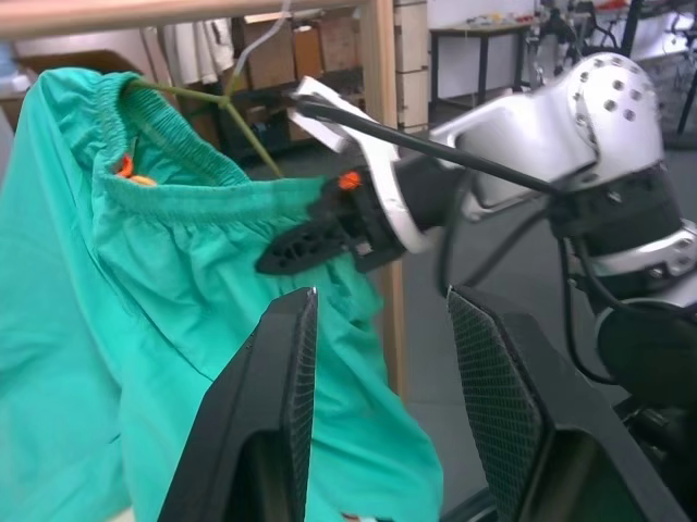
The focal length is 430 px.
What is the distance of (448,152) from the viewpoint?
0.21m

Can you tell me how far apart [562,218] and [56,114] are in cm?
34.1

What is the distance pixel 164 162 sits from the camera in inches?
12.10

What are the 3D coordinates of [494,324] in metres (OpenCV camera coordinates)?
(0.027, 0.011, 0.078)

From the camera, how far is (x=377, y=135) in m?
0.20

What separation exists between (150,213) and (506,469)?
262 millimetres

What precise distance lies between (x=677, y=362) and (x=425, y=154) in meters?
0.21

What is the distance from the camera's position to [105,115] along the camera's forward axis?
289mm

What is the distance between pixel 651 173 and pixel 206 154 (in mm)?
281

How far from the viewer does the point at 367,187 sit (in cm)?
23.7

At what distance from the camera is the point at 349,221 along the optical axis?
0.25 m

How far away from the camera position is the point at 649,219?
0.24 meters

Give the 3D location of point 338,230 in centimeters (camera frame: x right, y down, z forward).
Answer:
(-0.7, -1.9, 25.2)

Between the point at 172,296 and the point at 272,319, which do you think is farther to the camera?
the point at 172,296

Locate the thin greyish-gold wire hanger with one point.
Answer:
(206,98)

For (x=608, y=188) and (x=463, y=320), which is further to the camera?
(x=608, y=188)

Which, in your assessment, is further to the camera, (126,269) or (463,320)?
(126,269)

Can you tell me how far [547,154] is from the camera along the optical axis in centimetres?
22.2
